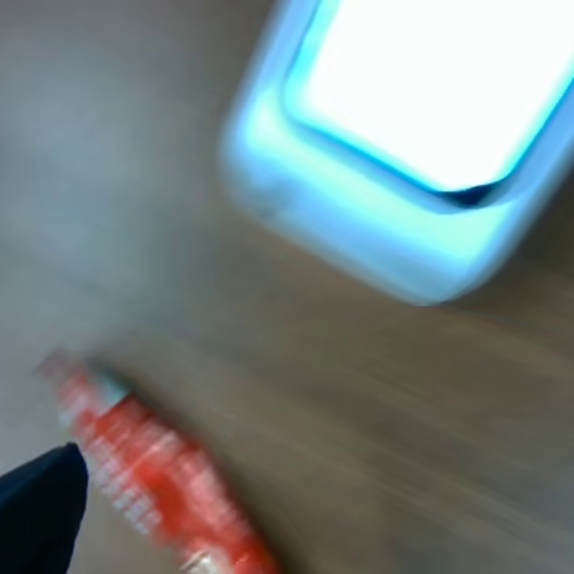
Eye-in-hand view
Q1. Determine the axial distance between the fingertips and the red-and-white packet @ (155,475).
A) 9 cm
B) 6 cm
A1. A

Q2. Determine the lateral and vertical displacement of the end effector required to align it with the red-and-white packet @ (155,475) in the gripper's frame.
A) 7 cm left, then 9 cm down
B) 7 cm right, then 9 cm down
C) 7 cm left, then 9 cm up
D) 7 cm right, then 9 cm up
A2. A

